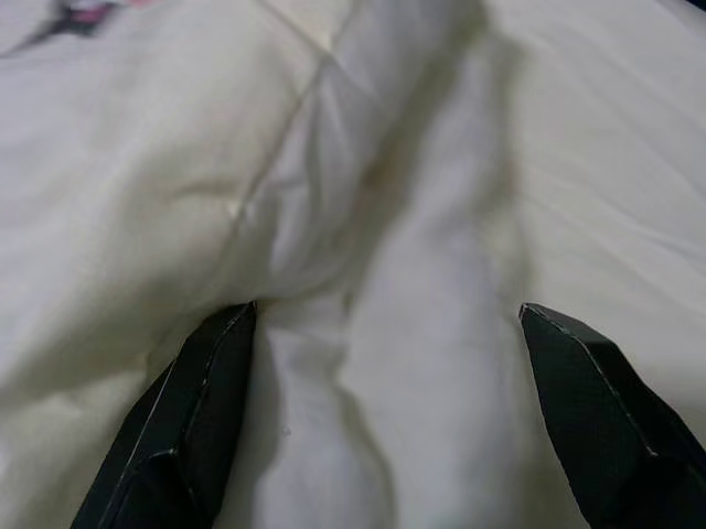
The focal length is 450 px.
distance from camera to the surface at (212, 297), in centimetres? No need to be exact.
~9 centimetres
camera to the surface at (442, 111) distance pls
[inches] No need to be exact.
~6 inches
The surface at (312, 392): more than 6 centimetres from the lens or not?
yes
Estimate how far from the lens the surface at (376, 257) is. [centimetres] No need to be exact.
~12 centimetres
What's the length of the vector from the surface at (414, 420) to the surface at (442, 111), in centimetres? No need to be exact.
~10 centimetres
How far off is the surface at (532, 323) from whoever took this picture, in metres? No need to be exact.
~0.10 metres
